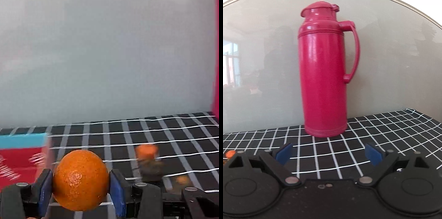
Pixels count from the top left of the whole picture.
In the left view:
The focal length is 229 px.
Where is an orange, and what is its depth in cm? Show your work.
Location: (81, 180)
Endpoints: (81, 149), (81, 211)
Span in the image = 211 - 149 = 62 px
Actual span ~ 3.8 cm
Distance = focal length * actual span / span in the image = 229 * 3.8 / 62 = 14.0 cm
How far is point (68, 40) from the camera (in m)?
0.473
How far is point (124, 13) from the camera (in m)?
0.445
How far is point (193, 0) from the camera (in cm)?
42.0
